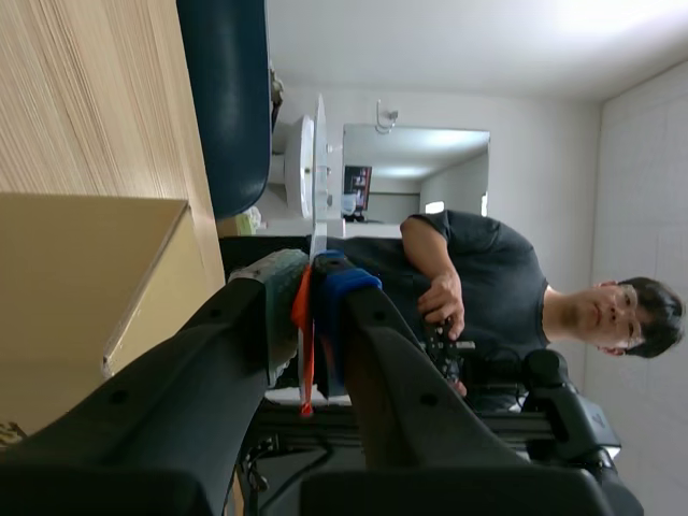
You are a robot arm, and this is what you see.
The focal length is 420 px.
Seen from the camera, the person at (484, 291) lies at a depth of 98 cm.
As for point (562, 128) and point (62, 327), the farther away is point (562, 128).
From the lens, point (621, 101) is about 225 cm away.
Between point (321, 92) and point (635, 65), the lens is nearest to point (635, 65).
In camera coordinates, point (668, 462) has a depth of 192 cm.
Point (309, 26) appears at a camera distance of 178 cm.
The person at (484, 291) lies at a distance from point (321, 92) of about 184 cm.
